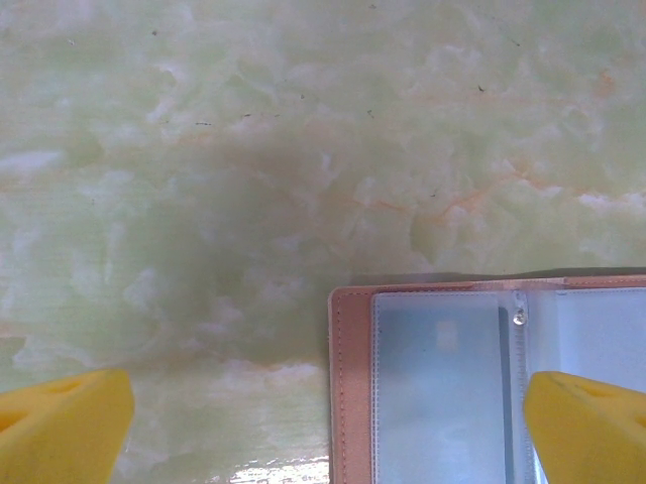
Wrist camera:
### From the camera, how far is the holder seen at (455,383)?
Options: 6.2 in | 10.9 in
6.2 in

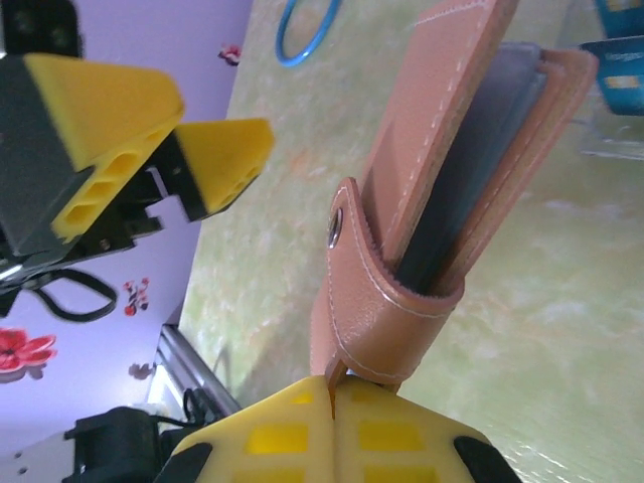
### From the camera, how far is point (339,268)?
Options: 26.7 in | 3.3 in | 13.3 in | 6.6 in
3.3 in

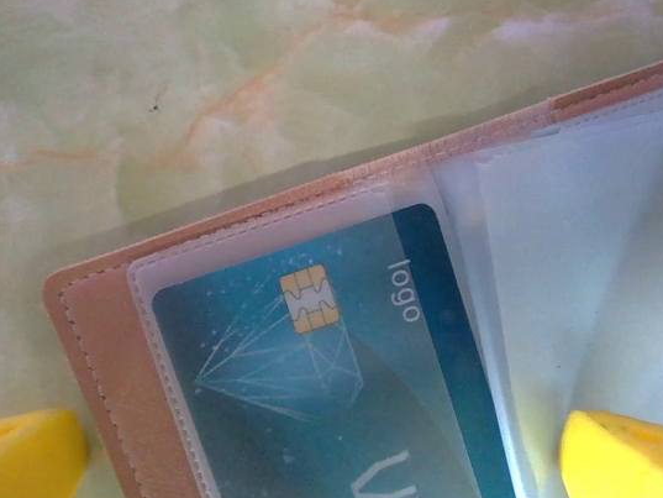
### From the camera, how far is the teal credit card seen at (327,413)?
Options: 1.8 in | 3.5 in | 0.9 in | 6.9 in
3.5 in

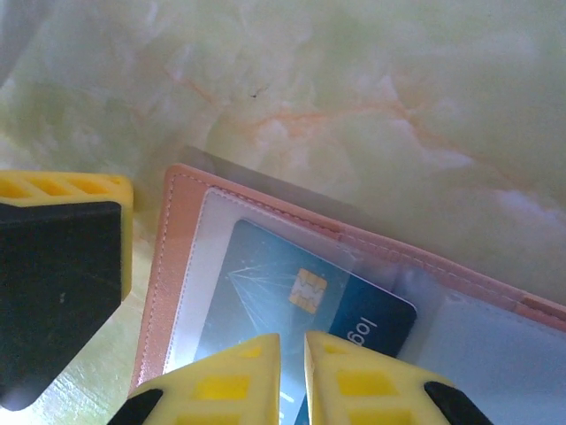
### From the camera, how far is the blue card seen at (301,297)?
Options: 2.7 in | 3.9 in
3.9 in

